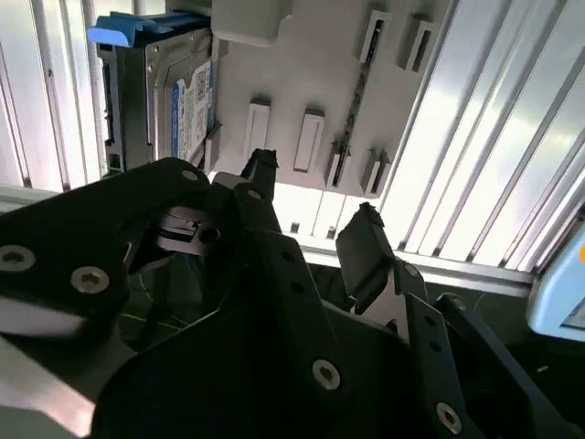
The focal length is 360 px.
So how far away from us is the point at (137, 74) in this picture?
It's roughly 16.1 cm from the lens.

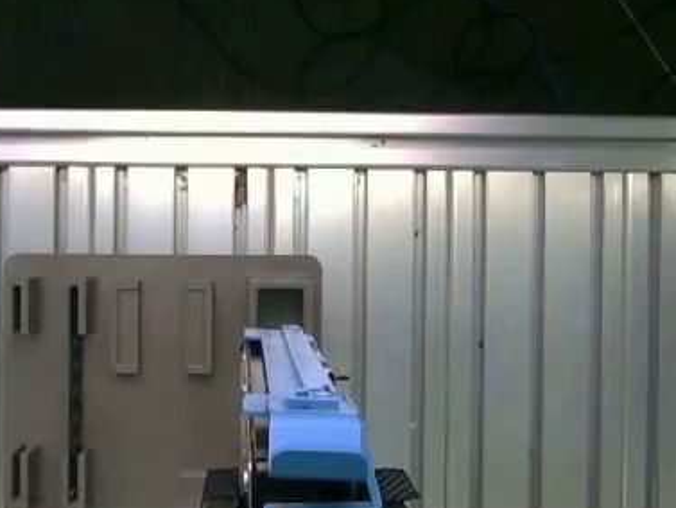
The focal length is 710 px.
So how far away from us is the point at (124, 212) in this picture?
It's roughly 46.4 cm from the lens.

